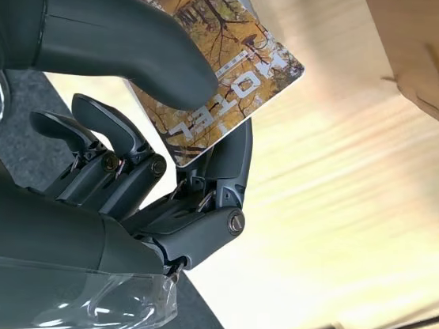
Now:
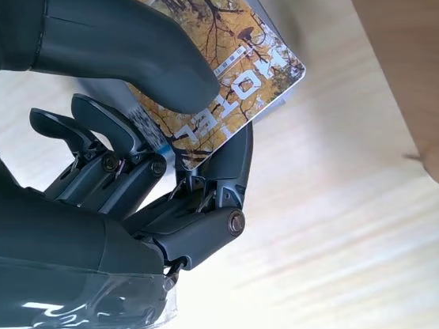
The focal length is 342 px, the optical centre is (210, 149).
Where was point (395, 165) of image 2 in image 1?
[375, 86]
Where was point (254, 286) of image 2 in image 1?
[258, 190]
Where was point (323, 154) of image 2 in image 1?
[316, 77]
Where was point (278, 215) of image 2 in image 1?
[278, 129]
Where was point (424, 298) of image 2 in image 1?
[393, 196]
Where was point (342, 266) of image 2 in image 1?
[330, 171]
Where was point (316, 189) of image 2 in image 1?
[310, 107]
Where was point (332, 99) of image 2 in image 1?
[325, 29]
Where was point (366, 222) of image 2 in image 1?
[350, 134]
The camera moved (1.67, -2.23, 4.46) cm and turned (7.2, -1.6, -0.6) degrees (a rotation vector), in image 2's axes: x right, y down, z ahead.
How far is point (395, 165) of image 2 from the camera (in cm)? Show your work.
Same point in image 1: (375, 86)
Lens distortion: small
Corrected for the turn = (375, 86) rotated by (-7.2, 1.6, 0.6) degrees = (385, 131)
Parallax in y = 131 - 165 = -34 px
Pixels from centre = 131 - 149 = -18 px
Depth = (focal length · move down - pixels from centre · move ahead) / parallax = (342 · (-2.23) - (-18) · 4.46) / (-34) = (-762.66 - (-80.28)) / (-34) = -682.38 / (-34) = 20.1 cm
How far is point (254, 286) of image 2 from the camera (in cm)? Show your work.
Same point in image 1: (258, 190)
Lens distortion: small
Corrected for the turn = (258, 190) rotated by (-7.2, 1.6, 0.6) degrees = (268, 235)
Parallax in y = 235 - 286 = -51 px
Pixels from centre = 235 - 149 = 86 px
Depth = (focal length · move down - pixels from centre · move ahead) / parallax = (342 · (-2.23) - 86 · 4.46) / (-51) = (-762.66 - 383.56) / (-51) = -1146.22 / (-51) = 22.5 cm
